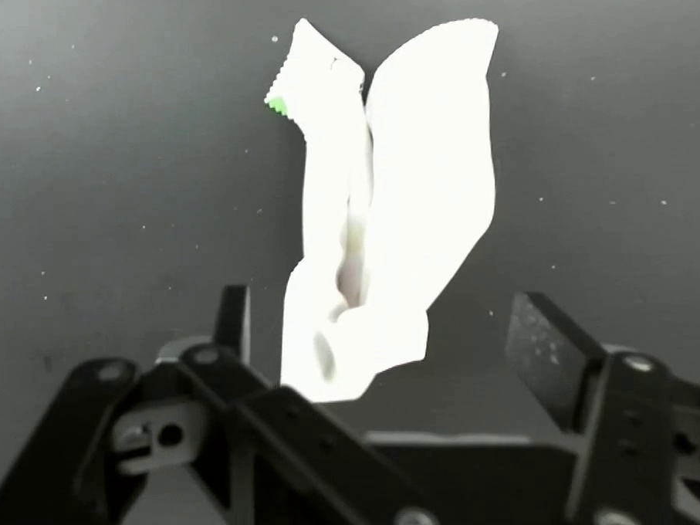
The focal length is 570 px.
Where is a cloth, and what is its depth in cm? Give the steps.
Pixel: (431, 163)
Endpoints: (302, 211), (493, 211)
Size in pixels = 493 − 302 = 191 px
Real size ≈ 7.7 cm
Depth = focal length × real size / size in pixels = 570 × 7.7 / 191 = 23.0 cm
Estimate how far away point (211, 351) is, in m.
0.121
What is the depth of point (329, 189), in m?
0.236
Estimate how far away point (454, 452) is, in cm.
9.4
